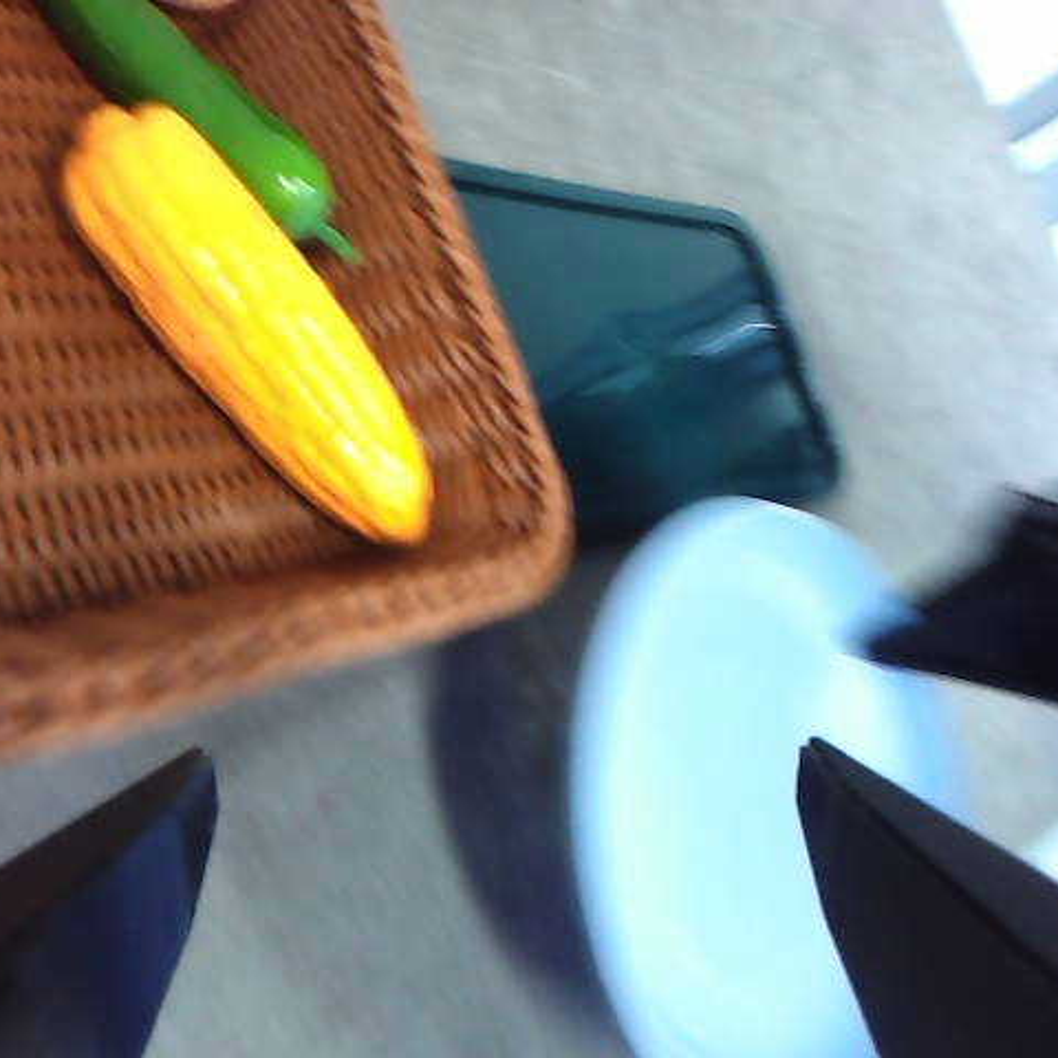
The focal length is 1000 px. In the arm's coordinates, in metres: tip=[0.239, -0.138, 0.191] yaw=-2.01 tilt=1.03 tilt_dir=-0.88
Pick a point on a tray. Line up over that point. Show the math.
Tray: at (49, 556)
Spot straight below the gripper: (101, 946)
Error right in the image ≈ -0.036 m
Error up in the image ≈ 0.090 m
Image right, in the arm's axes = (cos(yaw), sin(yaw)) = (cos(-2.01), sin(-2.01)) = (-0.425, -0.905)
Image up, in the arm's axes = (-sin(yaw), cos(yaw)) = (0.905, -0.425)
Move = error right × image right + error up × image up = -0.036 × (-0.425, -0.905) + 0.090 × (0.905, -0.425) = (0.097, -0.006) m
Goal = tip + move = (0.239, -0.138) + (0.097, -0.006) = (0.336, -0.144) m
Distance to move = √(0.097² + (-0.006)²) = 0.097 m
Lined up before the move (within 0.02 m)? 0.097 ≥ 0.02, so no
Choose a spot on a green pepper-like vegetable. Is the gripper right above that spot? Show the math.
Green pepper-like vegetable: at (124, 42)
Spot straight below the gripper: (101, 946)
Error right in the image ≈ -0.056 m, after correcting for the viewing angle (in raw pixels, the point is right of the landing spot)
Error up in the image ≈ 0.246 m
Image right, in the arm's axes = (cos(yaw), sin(yaw)) = (cos(-2.01), sin(-2.01)) = (-0.425, -0.905)
Image up, in the arm's axes = (-sin(yaw), cos(yaw)) = (0.905, -0.425)
Move = error right × image right + error up × image up = -0.056 × (-0.425, -0.905) + 0.246 × (0.905, -0.425) = (0.246, -0.054) m
Goal = tip + move = (0.239, -0.138) + (0.246, -0.054) = (0.485, -0.192) m
Distance to move = √(0.246² + (-0.054)²) = 0.252 m
Lined up (within 0.02 m)? 0.252 ≥ 0.02, so no
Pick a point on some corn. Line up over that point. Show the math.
Corn: at (212, 274)
Spot straight below the gripper: (101, 946)
Error right in the image ≈ -0.020 m, after correcting for the viewing angle (in raw pixels, the point is right of the landing spot)
Error up in the image ≈ 0.161 m
Image right, in the arm's axes = (cos(yaw), sin(yaw)) = (cos(-2.01), sin(-2.01)) = (-0.425, -0.905)
Image up, in the arm's axes = (-sin(yaw), cos(yaw)) = (0.905, -0.425)
Move = error right × image right + error up × image up = -0.020 × (-0.425, -0.905) + 0.161 × (0.905, -0.425) = (0.154, -0.050) m
Goal = tip + move = (0.239, -0.138) + (0.154, -0.050) = (0.393, -0.188) m
Distance to move = √(0.154² + (-0.050)²) = 0.162 m
Lined up before the move (within 0.02 m)? 0.162 ≥ 0.02, so no
